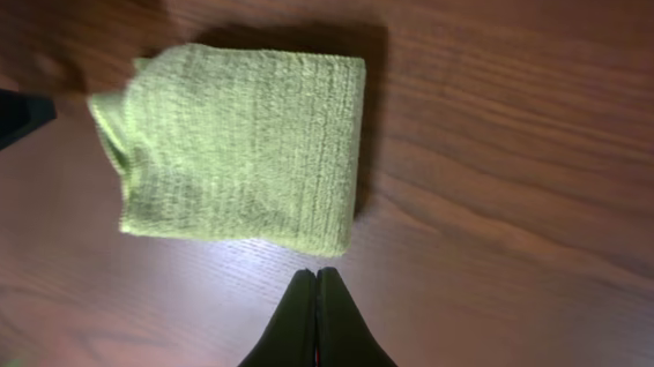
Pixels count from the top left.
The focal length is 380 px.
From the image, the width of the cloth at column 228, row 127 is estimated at 16.0 cm.
